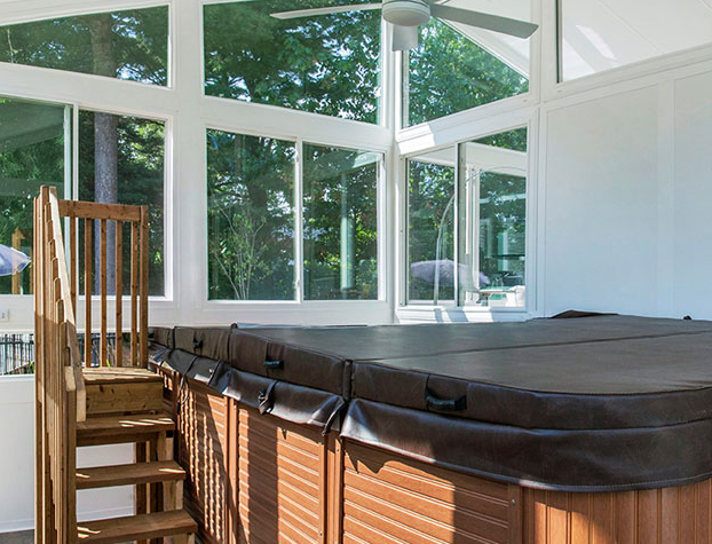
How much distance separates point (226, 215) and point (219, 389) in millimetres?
3569

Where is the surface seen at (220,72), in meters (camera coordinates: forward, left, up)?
(6.45, 1.07, 1.59)

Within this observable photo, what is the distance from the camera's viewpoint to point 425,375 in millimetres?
1760

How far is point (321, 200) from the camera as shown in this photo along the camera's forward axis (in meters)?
6.99

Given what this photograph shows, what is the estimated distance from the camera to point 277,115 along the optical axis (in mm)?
6651

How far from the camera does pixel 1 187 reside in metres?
5.50

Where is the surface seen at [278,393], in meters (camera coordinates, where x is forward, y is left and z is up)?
(2.45, 0.24, -0.39)

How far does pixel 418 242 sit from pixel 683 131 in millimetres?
2901

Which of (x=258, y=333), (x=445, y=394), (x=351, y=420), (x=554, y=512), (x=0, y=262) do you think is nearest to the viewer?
(x=554, y=512)

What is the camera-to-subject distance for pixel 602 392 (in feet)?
4.66

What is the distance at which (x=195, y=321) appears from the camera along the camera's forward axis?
6.16m

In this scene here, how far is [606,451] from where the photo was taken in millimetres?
1351

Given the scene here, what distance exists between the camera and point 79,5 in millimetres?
5844

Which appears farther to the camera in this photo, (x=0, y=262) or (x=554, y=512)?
(x=0, y=262)

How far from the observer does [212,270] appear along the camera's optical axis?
20.7 feet

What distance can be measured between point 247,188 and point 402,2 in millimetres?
3027

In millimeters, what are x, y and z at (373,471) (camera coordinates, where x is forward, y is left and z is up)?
(1941, -47, -508)

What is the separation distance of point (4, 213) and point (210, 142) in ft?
5.30

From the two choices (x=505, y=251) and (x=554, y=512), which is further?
(x=505, y=251)

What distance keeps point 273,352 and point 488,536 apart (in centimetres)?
120

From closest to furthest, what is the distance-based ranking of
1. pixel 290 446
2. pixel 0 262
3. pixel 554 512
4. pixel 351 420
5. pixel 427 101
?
pixel 554 512 < pixel 351 420 < pixel 290 446 < pixel 0 262 < pixel 427 101

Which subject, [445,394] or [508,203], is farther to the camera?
[508,203]

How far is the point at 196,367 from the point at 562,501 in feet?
7.25
